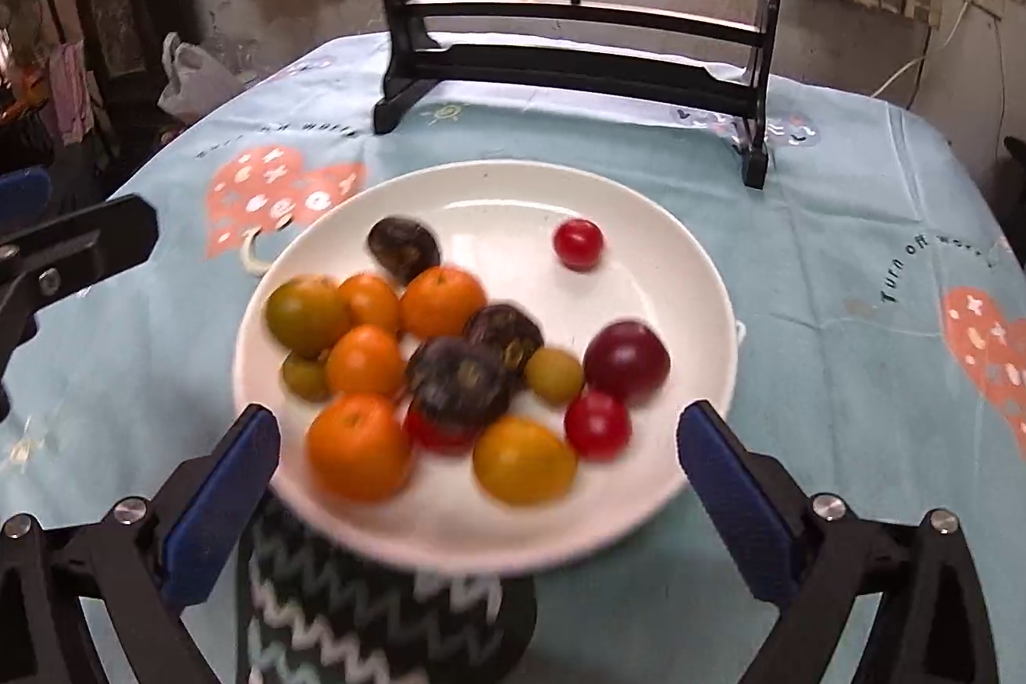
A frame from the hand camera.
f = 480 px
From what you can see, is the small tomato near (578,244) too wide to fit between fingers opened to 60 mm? no
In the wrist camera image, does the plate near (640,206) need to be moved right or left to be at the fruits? left
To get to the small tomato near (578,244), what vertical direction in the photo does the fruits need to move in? up
